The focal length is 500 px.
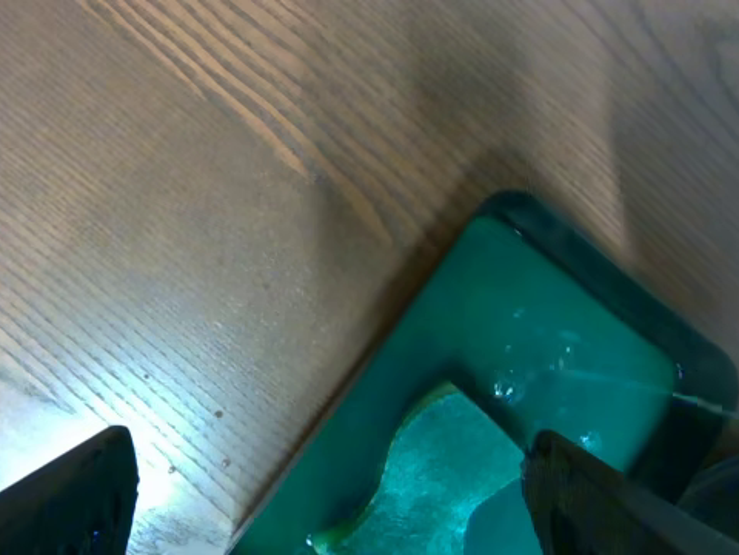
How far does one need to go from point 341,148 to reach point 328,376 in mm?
134

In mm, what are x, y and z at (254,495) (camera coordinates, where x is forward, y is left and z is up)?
(275, 64, -122)

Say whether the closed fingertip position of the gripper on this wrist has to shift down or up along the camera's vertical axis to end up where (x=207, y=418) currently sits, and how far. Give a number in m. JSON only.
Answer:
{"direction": "down", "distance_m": 0.044}

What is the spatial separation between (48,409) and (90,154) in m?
0.141

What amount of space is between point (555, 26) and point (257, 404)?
0.300 meters

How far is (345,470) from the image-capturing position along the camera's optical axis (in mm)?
282

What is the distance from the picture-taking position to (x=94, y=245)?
0.866 feet

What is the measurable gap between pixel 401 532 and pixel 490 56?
0.284m

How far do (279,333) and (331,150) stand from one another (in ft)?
0.366

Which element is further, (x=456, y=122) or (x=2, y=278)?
(x=456, y=122)

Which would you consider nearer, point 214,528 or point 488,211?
point 214,528

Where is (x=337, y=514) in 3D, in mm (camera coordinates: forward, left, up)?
(279, 18, -133)

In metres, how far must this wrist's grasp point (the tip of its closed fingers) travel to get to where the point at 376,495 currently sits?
0.192

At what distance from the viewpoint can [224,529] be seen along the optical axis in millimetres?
270

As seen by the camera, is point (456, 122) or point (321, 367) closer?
point (321, 367)

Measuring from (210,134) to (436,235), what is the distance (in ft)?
0.475

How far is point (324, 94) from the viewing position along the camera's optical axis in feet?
0.970

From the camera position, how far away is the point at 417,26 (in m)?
0.310

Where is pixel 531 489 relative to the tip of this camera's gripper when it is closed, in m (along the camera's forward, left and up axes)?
(0.002, -0.039, -0.006)

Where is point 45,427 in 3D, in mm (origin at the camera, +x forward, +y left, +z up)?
(254, 174, -81)

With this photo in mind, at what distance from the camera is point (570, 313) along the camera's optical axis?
0.316 metres

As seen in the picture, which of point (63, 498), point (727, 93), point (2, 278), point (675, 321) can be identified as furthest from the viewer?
point (727, 93)

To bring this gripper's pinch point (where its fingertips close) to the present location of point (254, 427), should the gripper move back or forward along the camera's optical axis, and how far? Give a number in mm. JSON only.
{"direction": "forward", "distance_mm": 182}

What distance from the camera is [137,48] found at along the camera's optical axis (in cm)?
27.4

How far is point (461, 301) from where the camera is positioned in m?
0.303

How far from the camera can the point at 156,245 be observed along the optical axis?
27.1cm

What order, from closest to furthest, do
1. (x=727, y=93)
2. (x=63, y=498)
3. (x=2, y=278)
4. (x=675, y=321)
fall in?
(x=63, y=498), (x=2, y=278), (x=675, y=321), (x=727, y=93)
